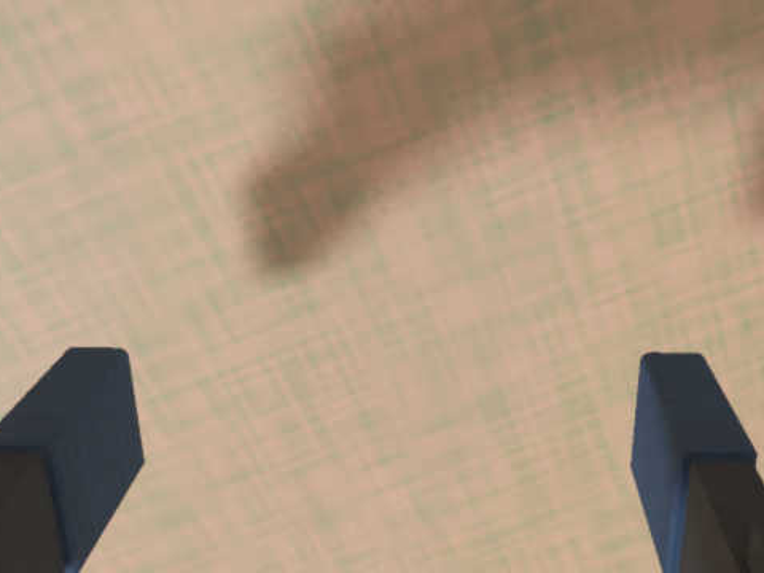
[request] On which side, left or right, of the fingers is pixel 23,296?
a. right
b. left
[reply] b.
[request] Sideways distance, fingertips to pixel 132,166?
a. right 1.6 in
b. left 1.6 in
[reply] b.
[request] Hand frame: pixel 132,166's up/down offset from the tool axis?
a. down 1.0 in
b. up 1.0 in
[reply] b.
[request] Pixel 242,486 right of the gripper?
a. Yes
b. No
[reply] b.
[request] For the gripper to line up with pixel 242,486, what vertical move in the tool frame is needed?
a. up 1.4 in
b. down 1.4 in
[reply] b.
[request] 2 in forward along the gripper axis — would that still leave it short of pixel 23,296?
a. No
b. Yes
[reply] a.
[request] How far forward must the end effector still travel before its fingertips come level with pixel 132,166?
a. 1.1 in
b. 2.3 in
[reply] a.
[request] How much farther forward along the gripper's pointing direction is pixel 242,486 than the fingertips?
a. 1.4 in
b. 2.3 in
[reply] a.
